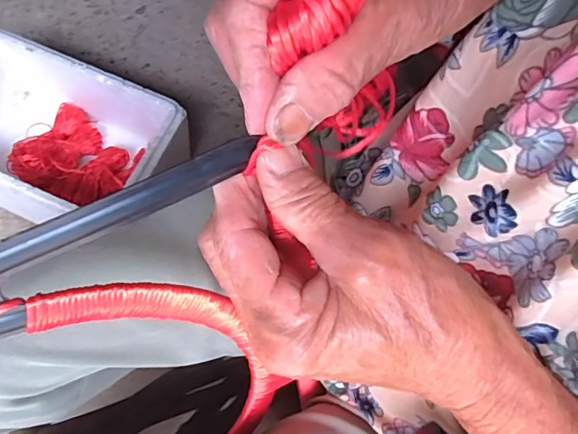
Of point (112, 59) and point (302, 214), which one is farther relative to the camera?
point (112, 59)

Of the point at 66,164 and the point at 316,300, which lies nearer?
the point at 316,300

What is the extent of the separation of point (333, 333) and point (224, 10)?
0.116 metres

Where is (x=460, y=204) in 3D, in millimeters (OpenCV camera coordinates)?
(71, -5, 221)

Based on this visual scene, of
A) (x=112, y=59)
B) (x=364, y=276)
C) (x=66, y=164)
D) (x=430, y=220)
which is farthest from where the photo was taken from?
(x=112, y=59)

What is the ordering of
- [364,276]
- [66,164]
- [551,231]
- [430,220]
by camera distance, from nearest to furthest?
[364,276] → [551,231] → [430,220] → [66,164]

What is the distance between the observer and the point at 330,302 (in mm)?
172

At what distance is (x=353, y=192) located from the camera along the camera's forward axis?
12.40 inches

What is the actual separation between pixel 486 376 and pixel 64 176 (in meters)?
0.689

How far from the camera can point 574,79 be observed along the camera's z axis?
17.2 centimetres

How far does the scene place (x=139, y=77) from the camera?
0.899 meters

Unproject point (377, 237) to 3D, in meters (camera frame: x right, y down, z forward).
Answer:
(0.029, 0.007, 0.172)

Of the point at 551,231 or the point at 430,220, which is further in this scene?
the point at 430,220

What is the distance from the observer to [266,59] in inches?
6.87

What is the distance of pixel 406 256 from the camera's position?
17.1 cm

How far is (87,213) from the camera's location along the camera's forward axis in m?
0.174

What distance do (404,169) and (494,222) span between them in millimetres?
66

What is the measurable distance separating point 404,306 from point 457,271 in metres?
0.023

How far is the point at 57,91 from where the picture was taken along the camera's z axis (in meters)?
0.783

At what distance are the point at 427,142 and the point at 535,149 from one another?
0.065 m

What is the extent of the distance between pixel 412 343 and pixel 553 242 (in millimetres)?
74

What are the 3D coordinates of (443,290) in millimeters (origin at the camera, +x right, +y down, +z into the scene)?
(51, 25, 174)

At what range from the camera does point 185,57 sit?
92.8cm
